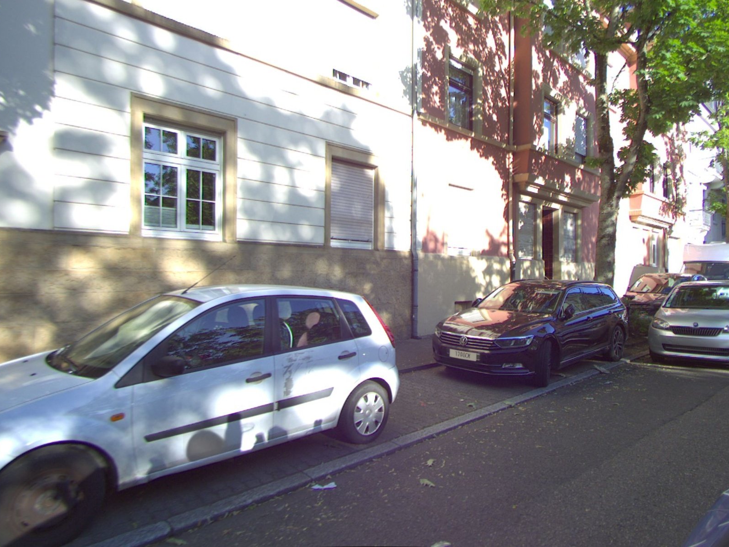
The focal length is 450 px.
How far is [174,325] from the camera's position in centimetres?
328

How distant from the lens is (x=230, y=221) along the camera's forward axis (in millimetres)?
7411

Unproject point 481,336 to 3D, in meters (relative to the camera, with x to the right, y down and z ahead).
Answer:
(1.68, 0.87, 6.47)

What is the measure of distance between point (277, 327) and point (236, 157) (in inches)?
157

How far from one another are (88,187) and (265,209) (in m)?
2.64

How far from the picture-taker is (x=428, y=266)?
10.6 metres

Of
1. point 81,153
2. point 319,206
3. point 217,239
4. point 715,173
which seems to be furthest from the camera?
point 715,173

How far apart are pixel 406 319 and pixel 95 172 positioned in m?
6.43

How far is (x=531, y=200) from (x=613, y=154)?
11.9ft

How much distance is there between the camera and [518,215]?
13290 millimetres

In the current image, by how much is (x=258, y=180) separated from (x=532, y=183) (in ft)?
29.0

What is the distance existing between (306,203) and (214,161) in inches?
69.7

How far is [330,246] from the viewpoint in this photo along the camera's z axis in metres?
8.65

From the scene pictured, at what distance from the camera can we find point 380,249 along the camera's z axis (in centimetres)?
957

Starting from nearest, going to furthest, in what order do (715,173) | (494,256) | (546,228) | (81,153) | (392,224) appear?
(81,153) → (392,224) → (494,256) → (546,228) → (715,173)

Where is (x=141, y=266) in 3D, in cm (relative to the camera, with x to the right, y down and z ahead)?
(-314, -9, 646)

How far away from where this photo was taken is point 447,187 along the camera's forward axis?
1104cm

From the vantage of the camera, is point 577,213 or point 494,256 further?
point 577,213

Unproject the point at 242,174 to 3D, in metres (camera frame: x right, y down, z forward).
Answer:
(-2.03, -1.58, 7.54)

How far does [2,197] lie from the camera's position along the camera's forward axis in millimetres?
5539

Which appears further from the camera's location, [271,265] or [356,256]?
[356,256]

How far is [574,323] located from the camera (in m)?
7.03

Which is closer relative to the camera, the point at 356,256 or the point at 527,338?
the point at 527,338
